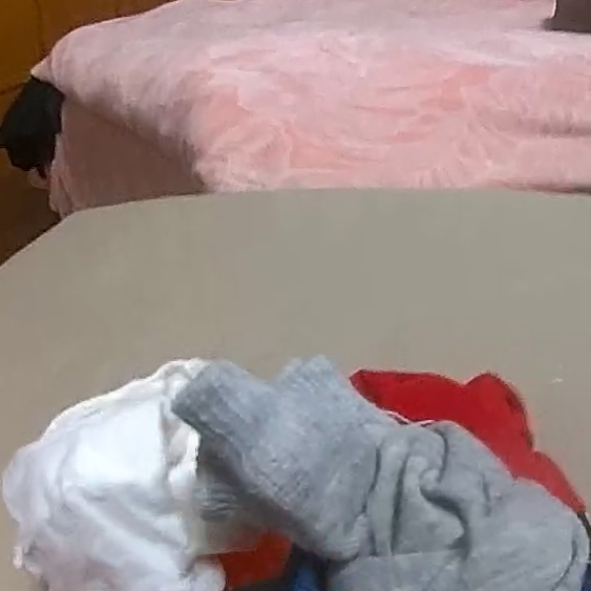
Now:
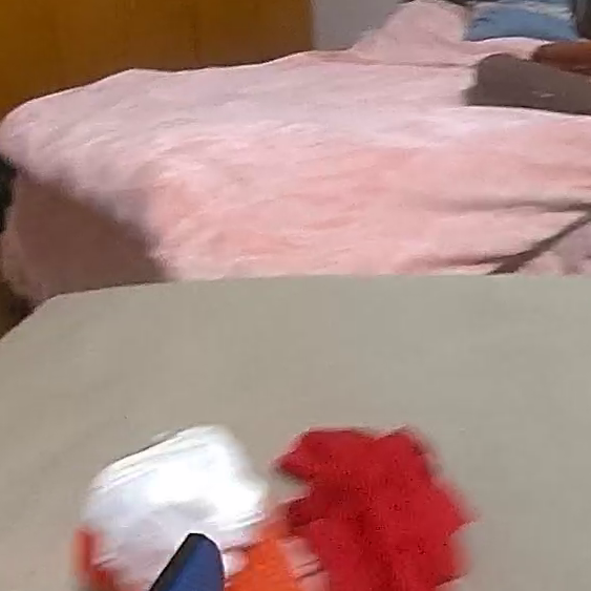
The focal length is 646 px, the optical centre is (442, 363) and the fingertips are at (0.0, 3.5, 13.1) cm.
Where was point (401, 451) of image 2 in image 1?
[491, 400]
